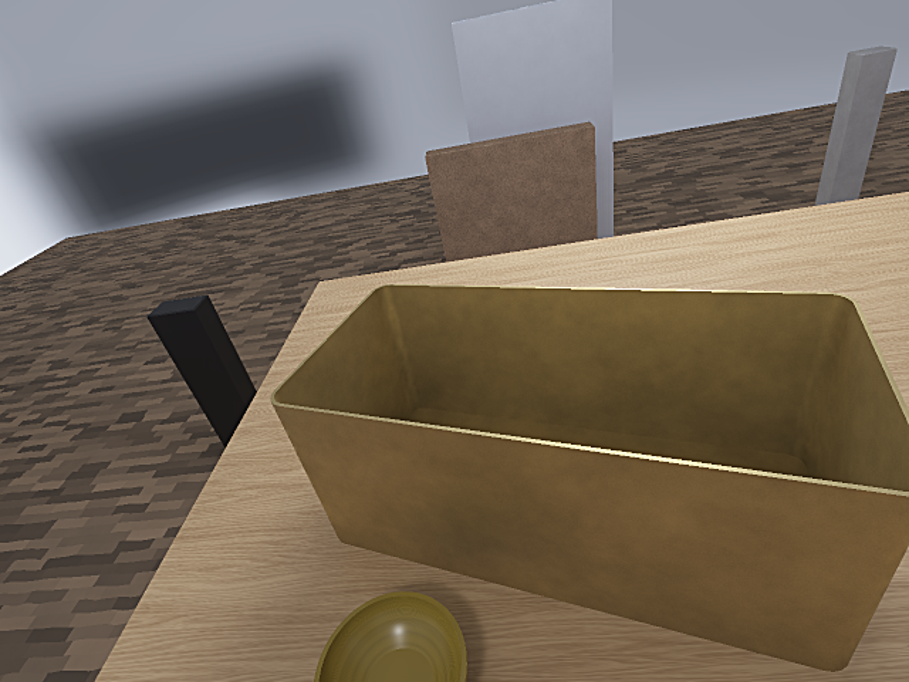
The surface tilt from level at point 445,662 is 33 degrees.
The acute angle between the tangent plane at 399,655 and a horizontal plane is 2 degrees.
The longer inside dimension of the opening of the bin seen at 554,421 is 15.5 inches.
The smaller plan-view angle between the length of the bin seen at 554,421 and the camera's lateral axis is 21 degrees.
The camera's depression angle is 33 degrees.
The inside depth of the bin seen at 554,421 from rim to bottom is 6.6 inches.
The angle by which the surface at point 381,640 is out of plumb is 59 degrees.
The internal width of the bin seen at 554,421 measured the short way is 7.2 inches.
